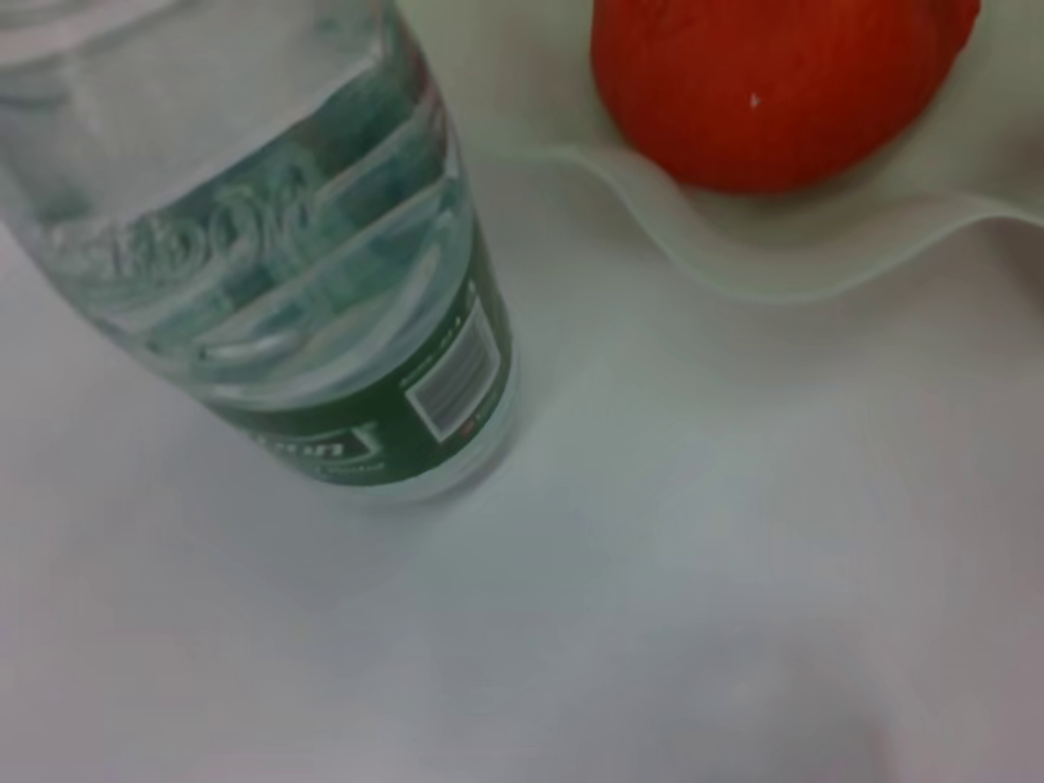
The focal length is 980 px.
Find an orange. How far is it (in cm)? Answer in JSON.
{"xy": [767, 80], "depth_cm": 19.7}
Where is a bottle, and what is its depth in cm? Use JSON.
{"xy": [309, 276], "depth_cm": 12.6}
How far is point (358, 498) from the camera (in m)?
0.212
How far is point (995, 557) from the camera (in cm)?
21.2
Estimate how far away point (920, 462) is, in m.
0.220
